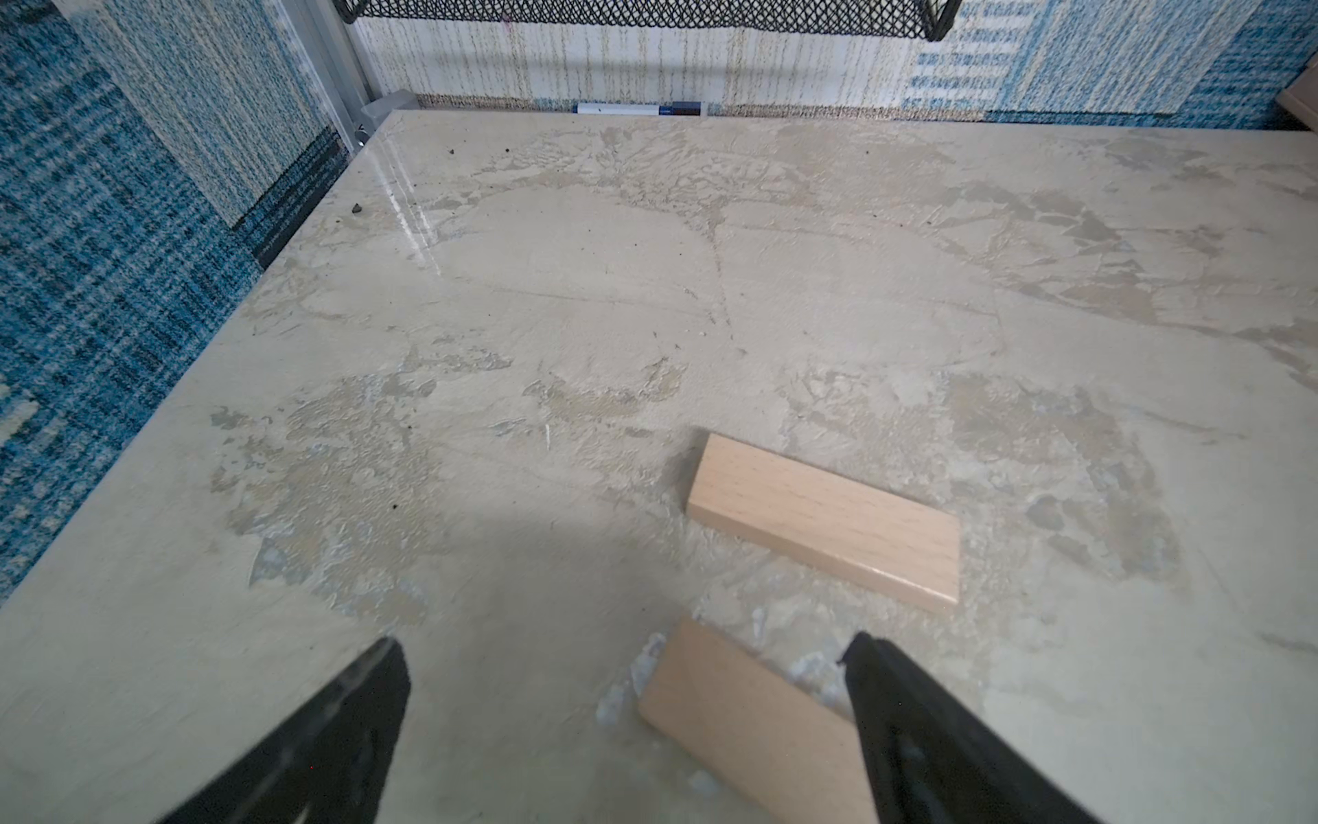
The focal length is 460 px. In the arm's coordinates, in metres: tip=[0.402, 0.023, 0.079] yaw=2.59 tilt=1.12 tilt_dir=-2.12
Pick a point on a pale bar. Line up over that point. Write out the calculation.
Pale bar: pixel (749, 719)
Spot straight below the gripper: (647, 698)
Offset right in the picture ≈ 0.029 m
Offset up in the picture ≈ -0.006 m
Picture right, in the arm's axes = (cos(yaw), sin(yaw)) = (cos(2.59), sin(2.59)) = (-0.852, 0.524)
Picture up, in the arm's axes = (-sin(yaw), cos(yaw)) = (-0.524, -0.852)
Move = offset right * picture right + offset up * picture up = 0.029 * (-0.852, 0.524) + (-0.006) * (-0.524, -0.852) = (-0.022, 0.020) m
Target = tip + move = (0.402, 0.023) + (-0.022, 0.020) = (0.380, 0.043) m
Distance to move = sqrt((-0.022)^2 + 0.020^2) = 0.030 m
Lined up before moving (within 0.02 m)? 0.030 >= 0.02, so no
